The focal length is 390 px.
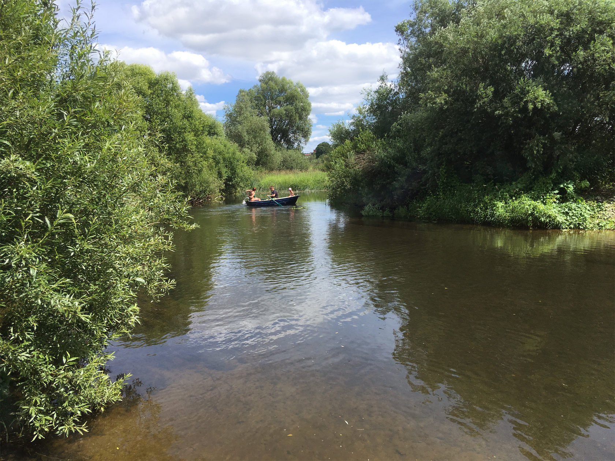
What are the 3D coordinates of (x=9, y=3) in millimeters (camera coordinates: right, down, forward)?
(-2927, -2236, 3834)

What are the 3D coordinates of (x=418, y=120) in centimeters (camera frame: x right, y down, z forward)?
(591, -585, 2069)

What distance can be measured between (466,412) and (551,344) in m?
2.53

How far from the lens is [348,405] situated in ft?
15.6

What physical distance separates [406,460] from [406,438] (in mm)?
328

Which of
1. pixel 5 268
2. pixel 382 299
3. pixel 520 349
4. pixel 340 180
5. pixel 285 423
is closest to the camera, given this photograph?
pixel 5 268

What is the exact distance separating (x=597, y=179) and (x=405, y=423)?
58.7ft

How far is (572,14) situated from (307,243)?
14.0 m

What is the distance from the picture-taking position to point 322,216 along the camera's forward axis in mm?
24469

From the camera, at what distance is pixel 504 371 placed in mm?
5414

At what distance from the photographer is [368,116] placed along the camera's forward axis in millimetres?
29031

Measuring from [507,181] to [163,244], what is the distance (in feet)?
56.9

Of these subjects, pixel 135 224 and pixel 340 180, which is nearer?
pixel 135 224

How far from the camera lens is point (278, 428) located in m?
4.38

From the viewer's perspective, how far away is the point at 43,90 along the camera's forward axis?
13.0 feet

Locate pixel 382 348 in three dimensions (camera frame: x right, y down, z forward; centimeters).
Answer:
(121, 190, 628)

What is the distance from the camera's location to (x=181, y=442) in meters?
4.18

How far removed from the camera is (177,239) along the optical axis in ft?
55.5

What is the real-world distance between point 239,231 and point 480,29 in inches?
567

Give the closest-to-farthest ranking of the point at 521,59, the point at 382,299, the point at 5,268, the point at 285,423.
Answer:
the point at 5,268 < the point at 285,423 < the point at 382,299 < the point at 521,59

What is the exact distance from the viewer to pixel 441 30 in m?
20.3

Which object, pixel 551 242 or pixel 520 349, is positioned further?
pixel 551 242
